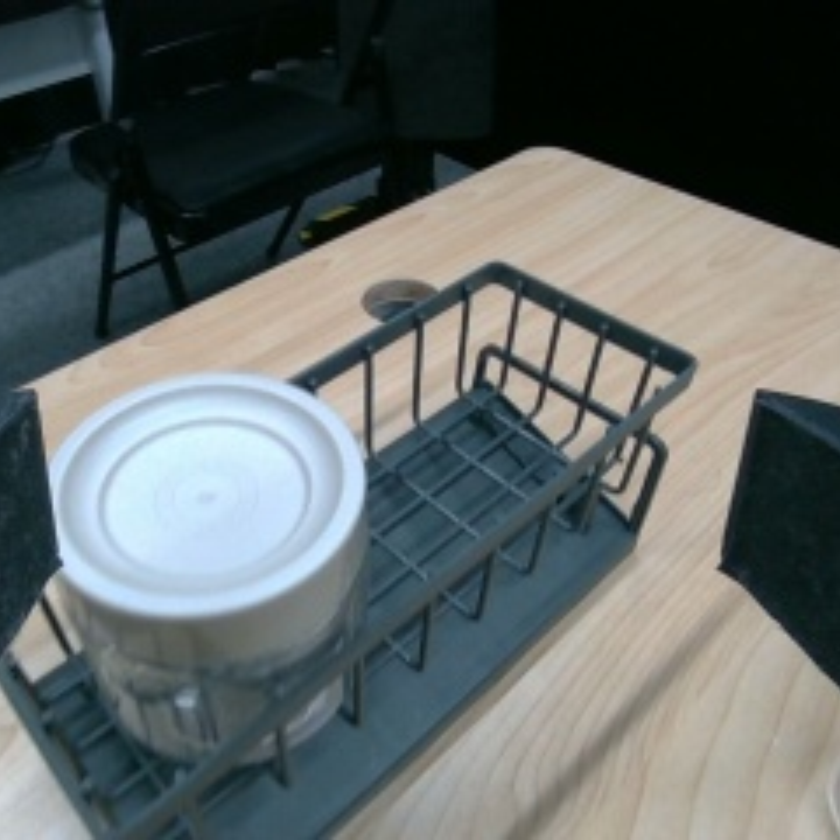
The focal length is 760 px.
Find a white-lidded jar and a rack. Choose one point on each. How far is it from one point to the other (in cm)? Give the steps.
White-lidded jar: at (208, 474), depth: about 19.2 cm
Rack: at (484, 554), depth: about 21.0 cm
Offset in the image plane: about 7.7 cm
Depth offset = 21.0 - 19.2 = 1.8 cm
Straight-line distance = sqrt(offset in the image plane^2 + depth offset^2) = sqrt(7.7^2 + 1.8^2) = 7.9 cm
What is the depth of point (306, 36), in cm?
246.0
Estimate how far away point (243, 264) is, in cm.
161.1
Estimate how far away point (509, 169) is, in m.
0.591
